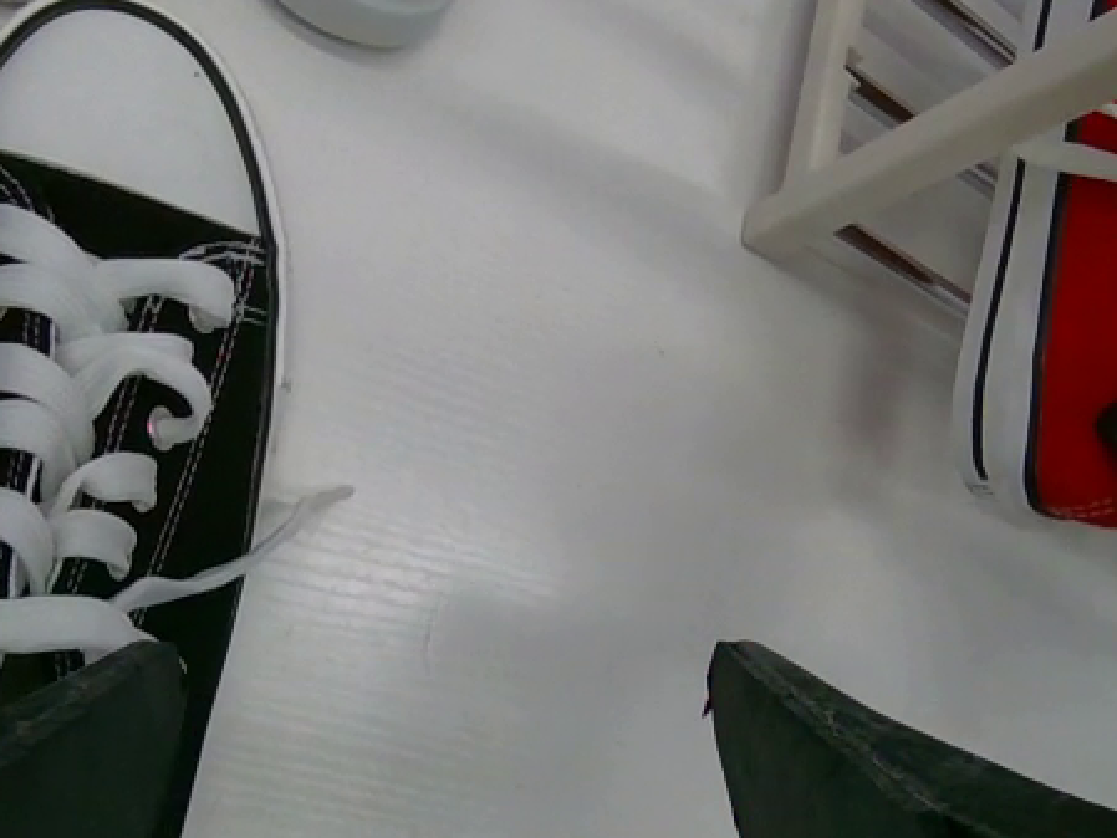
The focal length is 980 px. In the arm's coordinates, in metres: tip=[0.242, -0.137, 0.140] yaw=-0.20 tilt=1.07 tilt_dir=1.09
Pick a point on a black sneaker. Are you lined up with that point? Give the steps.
Black sneaker: at (90, 279)
Going straight down, the gripper lands at: (242, 663)
Offset right in the picture ≈ -0.047 m
Offset up in the picture ≈ 0.080 m
Picture right, in the arm's axes = (cos(yaw), sin(yaw)) = (cos(-0.20), sin(-0.20)) = (0.980, -0.199)
Picture up, in the arm's axes = (-sin(yaw), cos(yaw)) = (0.199, 0.980)
Move = offset right × picture right + offset up × picture up = -0.047 × (0.980, -0.199) + 0.080 × (0.199, 0.980) = (-0.030, 0.088) m
New position = tip + move = (0.242, -0.137) + (-0.030, 0.088) = (0.212, -0.049) m
Length of the move = √((-0.030)² + 0.088²) = 0.093 m
Lined up (within 0.02 m)? 0.093 ≥ 0.02, so no
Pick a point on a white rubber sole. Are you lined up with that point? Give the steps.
White rubber sole: at (991, 411)
Going straight down, the gripper lands at: (242, 663)
Offset right in the picture ≈ 0.214 m
Offset up in the picture ≈ 0.077 m
Picture right, in the arm's axes = (cos(yaw), sin(yaw)) = (cos(-0.20), sin(-0.20)) = (0.980, -0.199)
Picture up, in the arm's axes = (-sin(yaw), cos(yaw)) = (0.199, 0.980)
Move = offset right × picture right + offset up × picture up = 0.214 × (0.980, -0.199) + 0.077 × (0.199, 0.980) = (0.225, 0.033) m
New position = tip + move = (0.242, -0.137) + (0.225, 0.033) = (0.467, -0.104) m
Length of the move = √(0.225² + 0.033²) = 0.227 m
Lined up (within 0.02 m)? 0.227 ≥ 0.02, so no
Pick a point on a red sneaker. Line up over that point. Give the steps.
Red sneaker: at (1113, 217)
Going straight down, the gripper lands at: (242, 663)
Offset right in the picture ≈ 0.233 m
Offset up in the picture ≈ 0.132 m
Picture right, in the arm's axes = (cos(yaw), sin(yaw)) = (cos(-0.20), sin(-0.20)) = (0.980, -0.199)
Picture up, in the arm's axes = (-sin(yaw), cos(yaw)) = (0.199, 0.980)
Move = offset right × picture right + offset up × picture up = 0.233 × (0.980, -0.199) + 0.132 × (0.199, 0.980) = (0.255, 0.083) m
New position = tip + move = (0.242, -0.137) + (0.255, 0.083) = (0.497, -0.054) m
Length of the move = √(0.255² + 0.083²) = 0.268 m
Lined up already (within 0.02 m)? 0.268 ≥ 0.02, so no
